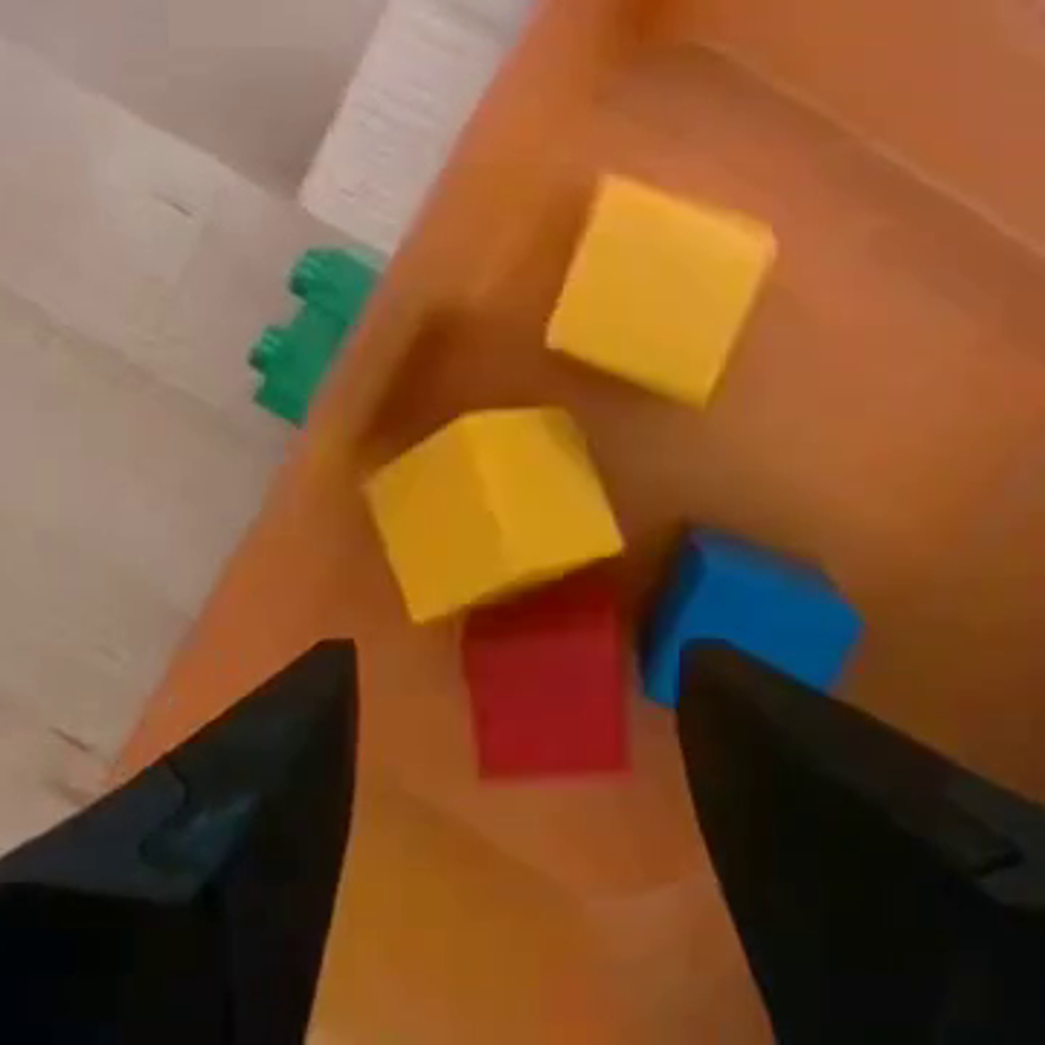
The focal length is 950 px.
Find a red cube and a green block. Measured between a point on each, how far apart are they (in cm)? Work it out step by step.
Red cube: at (541, 689), depth ≈ 17.4 cm
Green block: at (294, 332), depth ≈ 16.8 cm
Offset across the image ≈ 7.8 cm
Depth offset = 17.4 − 16.8 = 0.6 cm
Straight-line distance = √(offset across the image² + depth offset²) = √(7.8² + 0.6²) = 7.8 cm
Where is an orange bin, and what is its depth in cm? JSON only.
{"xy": [912, 378], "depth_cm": 18.5}
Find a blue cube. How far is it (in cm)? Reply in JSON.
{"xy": [744, 616], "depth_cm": 17.1}
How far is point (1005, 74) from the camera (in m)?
0.169
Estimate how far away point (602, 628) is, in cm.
17.1
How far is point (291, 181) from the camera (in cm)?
19.2
